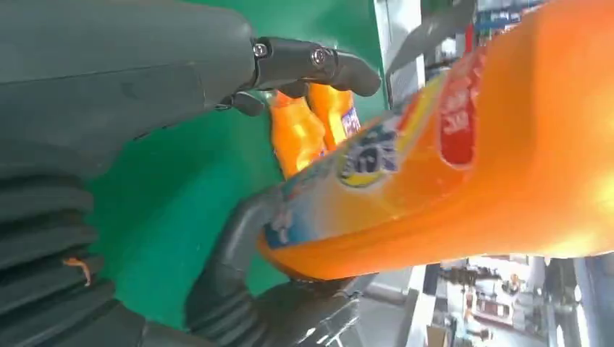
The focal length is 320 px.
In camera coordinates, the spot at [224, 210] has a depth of 394 millimetres.
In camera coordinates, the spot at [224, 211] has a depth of 394 millimetres.
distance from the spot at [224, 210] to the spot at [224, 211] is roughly 1 millimetre
